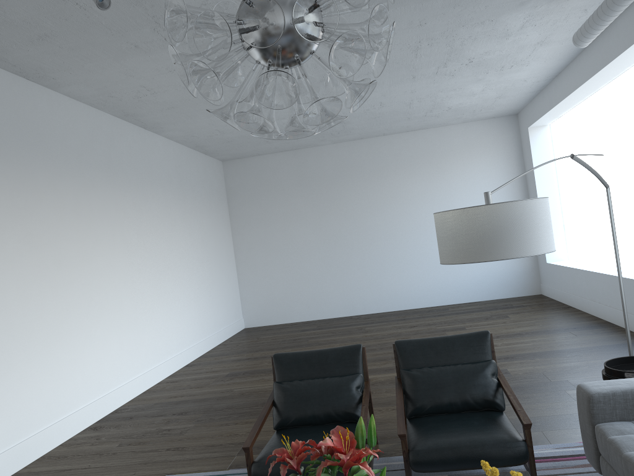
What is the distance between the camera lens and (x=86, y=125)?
584cm

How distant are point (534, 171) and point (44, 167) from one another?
7444 millimetres

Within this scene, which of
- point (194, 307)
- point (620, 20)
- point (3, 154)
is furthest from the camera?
point (194, 307)

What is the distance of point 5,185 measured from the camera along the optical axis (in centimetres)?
448

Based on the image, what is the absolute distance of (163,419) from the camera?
505 cm

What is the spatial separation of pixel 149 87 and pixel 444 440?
14.6 ft

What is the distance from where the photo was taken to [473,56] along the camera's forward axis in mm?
6021

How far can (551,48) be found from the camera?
6.14 metres

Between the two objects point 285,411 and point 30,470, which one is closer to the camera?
point 285,411

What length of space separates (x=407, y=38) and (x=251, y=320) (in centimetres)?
667

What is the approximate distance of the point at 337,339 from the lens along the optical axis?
799cm

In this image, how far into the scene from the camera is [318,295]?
1031 centimetres

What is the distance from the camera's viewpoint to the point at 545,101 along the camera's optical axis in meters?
8.06

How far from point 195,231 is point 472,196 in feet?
16.1

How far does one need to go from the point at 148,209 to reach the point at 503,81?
4.95 m

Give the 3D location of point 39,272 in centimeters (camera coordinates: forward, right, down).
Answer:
(475, -240, 30)

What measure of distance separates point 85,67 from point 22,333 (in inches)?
91.9

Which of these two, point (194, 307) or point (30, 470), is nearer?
point (30, 470)

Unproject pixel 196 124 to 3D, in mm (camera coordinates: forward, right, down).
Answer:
(7429, -1629, -1529)

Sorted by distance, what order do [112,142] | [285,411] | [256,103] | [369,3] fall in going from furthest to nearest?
[112,142], [285,411], [369,3], [256,103]

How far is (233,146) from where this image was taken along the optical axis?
9244mm

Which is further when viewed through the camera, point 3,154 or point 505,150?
point 505,150

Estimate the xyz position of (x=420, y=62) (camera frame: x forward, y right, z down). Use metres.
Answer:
(5.99, 1.13, -1.92)
